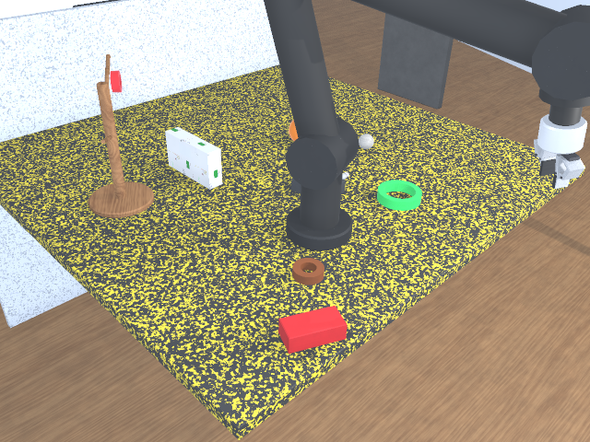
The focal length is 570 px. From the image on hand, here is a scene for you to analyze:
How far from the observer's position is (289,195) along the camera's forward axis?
1.366 meters

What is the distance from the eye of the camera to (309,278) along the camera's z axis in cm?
107.7

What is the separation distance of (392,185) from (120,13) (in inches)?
37.74

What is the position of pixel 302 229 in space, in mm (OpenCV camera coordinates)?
(16, 18, 1182)

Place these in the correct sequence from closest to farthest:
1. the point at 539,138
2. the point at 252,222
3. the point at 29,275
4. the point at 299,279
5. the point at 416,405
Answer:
the point at 539,138 < the point at 299,279 < the point at 252,222 < the point at 416,405 < the point at 29,275

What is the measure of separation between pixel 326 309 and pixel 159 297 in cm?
31.3

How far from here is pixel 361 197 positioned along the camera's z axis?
1.367 meters

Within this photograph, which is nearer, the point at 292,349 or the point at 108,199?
the point at 292,349

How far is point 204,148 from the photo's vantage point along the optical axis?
134.9 cm

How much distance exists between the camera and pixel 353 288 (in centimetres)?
108.0

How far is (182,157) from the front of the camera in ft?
4.643

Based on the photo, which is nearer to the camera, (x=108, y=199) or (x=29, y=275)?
(x=108, y=199)

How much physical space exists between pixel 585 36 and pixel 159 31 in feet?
4.432

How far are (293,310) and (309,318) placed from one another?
0.237ft

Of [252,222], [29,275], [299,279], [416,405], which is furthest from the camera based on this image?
[29,275]

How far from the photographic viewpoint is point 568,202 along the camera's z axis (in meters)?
2.597

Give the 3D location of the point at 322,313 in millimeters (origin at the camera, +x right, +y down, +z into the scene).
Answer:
(46, 158, 967)

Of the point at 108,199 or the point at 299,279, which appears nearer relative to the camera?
the point at 299,279

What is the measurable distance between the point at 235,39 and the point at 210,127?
0.483 m

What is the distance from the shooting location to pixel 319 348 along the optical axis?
94.7cm

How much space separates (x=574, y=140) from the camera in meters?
0.876

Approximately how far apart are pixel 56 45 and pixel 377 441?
139.4cm

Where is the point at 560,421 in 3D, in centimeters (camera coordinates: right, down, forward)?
(74.0, 56.0, 158.3)
